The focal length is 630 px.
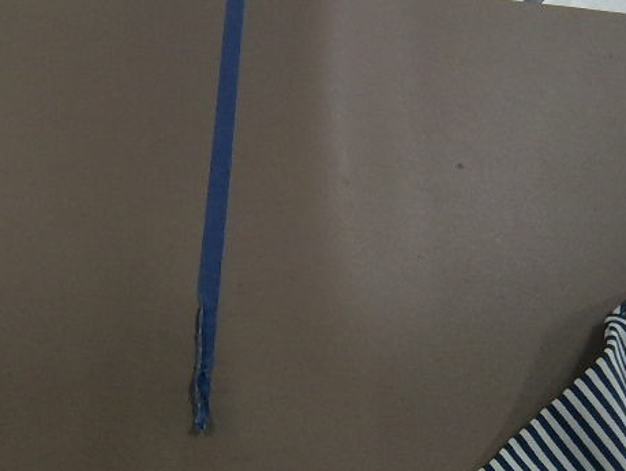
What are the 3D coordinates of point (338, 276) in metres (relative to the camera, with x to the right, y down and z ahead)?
(0.012, 0.019, 0.292)

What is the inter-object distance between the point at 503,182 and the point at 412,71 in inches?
3.06

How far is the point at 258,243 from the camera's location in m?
0.29

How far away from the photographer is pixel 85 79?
318 millimetres

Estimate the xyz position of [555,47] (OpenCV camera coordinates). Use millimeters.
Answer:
(136, -106, 373)

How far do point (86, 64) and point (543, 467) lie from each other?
28.6 cm

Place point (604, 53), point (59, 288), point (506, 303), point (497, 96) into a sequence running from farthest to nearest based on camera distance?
point (604, 53) → point (497, 96) → point (506, 303) → point (59, 288)

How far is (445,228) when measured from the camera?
312 mm

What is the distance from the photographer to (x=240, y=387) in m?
0.26

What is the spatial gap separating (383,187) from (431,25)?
0.365ft

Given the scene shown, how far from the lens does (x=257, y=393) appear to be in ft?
0.86

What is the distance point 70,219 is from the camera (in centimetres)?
28.4

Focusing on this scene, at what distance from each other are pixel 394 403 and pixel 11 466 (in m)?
0.16

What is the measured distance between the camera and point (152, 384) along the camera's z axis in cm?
25.8

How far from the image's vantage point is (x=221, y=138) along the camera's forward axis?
12.38 inches

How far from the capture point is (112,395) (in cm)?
25.3

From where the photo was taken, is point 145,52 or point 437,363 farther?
point 145,52

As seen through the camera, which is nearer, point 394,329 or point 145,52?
point 394,329

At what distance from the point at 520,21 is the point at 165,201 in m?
0.23

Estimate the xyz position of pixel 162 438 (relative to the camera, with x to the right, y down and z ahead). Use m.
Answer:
(-0.060, 0.082, 0.249)

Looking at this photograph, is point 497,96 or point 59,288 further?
point 497,96

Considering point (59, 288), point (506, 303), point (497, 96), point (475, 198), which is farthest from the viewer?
point (497, 96)

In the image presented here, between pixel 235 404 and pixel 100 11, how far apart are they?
221 millimetres
